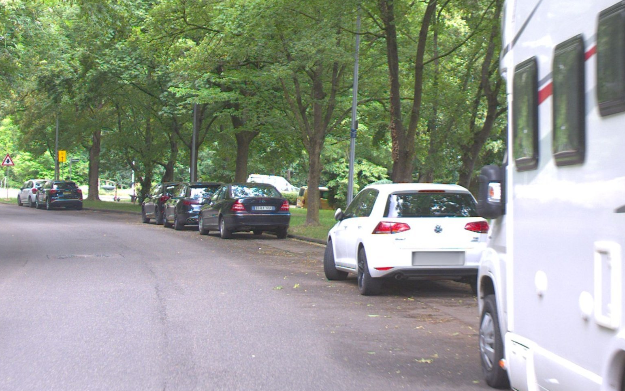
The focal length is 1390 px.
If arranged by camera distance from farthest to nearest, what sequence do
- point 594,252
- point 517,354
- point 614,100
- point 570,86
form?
point 517,354 > point 570,86 > point 594,252 > point 614,100

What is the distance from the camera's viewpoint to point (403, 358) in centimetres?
1184

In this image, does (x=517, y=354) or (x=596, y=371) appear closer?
(x=596, y=371)

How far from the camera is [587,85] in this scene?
727 cm

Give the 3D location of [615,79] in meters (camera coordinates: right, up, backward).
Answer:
(1.39, 0.53, -6.41)

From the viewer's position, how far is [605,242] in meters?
6.66

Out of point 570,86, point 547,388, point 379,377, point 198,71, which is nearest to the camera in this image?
point 570,86

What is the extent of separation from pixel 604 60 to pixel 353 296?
11.7 m

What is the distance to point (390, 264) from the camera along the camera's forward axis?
17.7 meters

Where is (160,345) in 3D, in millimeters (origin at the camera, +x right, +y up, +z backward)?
(-1378, -1346, -12536)

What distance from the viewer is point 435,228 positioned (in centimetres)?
1762

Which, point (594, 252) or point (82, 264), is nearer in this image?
point (594, 252)

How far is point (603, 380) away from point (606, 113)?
4.18 ft

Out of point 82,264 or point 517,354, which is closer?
point 517,354

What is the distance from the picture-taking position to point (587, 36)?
274 inches

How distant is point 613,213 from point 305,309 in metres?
9.91

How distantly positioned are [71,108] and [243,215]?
139 ft

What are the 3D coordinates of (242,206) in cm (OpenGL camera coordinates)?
(-173, -27, -3437)

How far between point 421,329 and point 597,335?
742 centimetres

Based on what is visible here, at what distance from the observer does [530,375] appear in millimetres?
8207

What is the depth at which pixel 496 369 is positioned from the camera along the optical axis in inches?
396

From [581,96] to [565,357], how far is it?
1.43 metres

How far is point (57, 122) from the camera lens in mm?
76552
